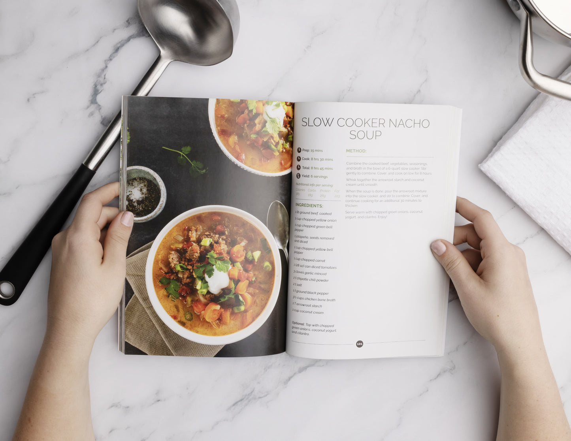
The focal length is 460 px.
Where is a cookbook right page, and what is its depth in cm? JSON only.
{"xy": [370, 228], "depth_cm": 41.9}
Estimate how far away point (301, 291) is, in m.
0.42
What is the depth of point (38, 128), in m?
0.43
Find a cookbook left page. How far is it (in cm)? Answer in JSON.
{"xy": [205, 224], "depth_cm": 41.7}
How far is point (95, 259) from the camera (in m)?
0.40
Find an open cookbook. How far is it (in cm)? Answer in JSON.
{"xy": [286, 227], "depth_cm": 42.3}
